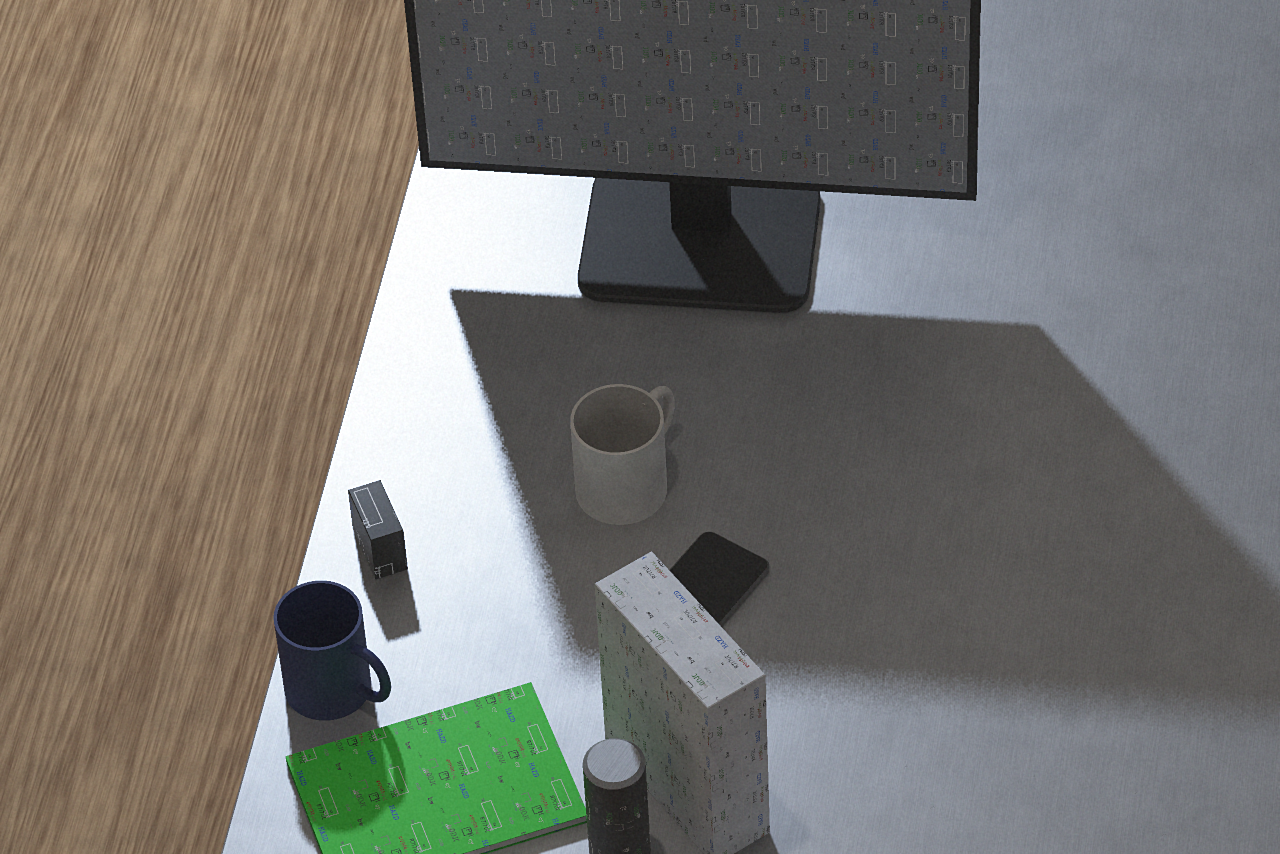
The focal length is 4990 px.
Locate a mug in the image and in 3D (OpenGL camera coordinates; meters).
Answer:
(621,452), at (-0.017, -0.023, -4.459)

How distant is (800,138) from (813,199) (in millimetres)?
158

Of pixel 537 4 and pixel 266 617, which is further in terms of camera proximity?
pixel 266 617

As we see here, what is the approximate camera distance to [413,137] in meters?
5.78

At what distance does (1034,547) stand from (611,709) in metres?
0.44

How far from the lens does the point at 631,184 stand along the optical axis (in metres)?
4.79

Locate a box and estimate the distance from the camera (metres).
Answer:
(378,529), 4.465 metres

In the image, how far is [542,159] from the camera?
4685mm

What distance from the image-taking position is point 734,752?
418.3 cm

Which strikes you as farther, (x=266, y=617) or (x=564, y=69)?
(x=266, y=617)

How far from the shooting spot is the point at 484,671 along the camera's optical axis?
4428 millimetres

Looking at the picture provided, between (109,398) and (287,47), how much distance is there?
1.863 feet

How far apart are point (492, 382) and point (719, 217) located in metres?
0.28

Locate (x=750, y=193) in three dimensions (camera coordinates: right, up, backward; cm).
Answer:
(10.6, 22.4, -478.0)

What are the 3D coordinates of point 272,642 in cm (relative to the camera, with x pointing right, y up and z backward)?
(-39.0, -22.9, -530.0)

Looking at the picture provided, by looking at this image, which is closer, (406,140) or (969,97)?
(969,97)

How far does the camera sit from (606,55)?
14.991 feet

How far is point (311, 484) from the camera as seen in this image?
214.17 inches

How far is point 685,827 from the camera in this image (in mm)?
4299
